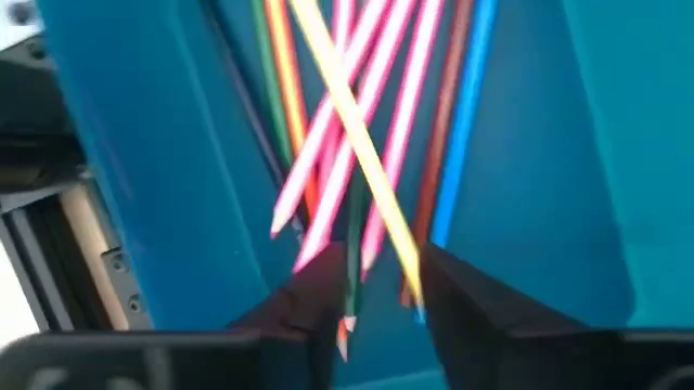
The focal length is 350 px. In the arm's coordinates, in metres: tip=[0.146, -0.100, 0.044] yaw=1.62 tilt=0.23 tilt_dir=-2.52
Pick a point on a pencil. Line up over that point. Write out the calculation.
Pencil: at (439, 226)
Where the gripper would land: (386, 222)
Gap right in the image ≈ 0.024 m
Gap up in the image ≈ -0.002 m
Image right, in the arm's axes = (cos(yaw), sin(yaw)) = (cos(1.62), sin(1.62)) = (-0.049, 0.999)
Image up, in the arm's axes = (-sin(yaw), cos(yaw)) = (-0.999, -0.049)
Move = gap right × image right + gap up × image up = 0.024 × (-0.049, 0.999) + (-0.002) × (-0.999, -0.049) = (0.001, 0.024) m
New position = tip + move = (0.146, -0.100) + (0.001, 0.024) = (0.147, -0.076) m
Length of the move = √(0.001² + 0.024²) = 0.024 m
Already lined up (within 0.02 m)? 0.024 ≥ 0.02, so no
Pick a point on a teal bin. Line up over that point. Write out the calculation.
Teal bin: at (572, 226)
Where the gripper would land: (386, 222)
Gap right in the image ≈ 0.082 m
Gap up in the image ≈ -0.002 m
Image right, in the arm's axes = (cos(yaw), sin(yaw)) = (cos(1.62), sin(1.62)) = (-0.049, 0.999)
Image up, in the arm's axes = (-sin(yaw), cos(yaw)) = (-0.999, -0.049)
Move = gap right × image right + gap up × image up = 0.082 × (-0.049, 0.999) + (-0.002) × (-0.999, -0.049) = (-0.002, 0.082) m
New position = tip + move = (0.146, -0.100) + (-0.002, 0.082) = (0.144, -0.018) m
Length of the move = √((-0.002)² + 0.082²) = 0.082 m
Already lined up (within 0.02 m)? 0.082 ≥ 0.02, so no
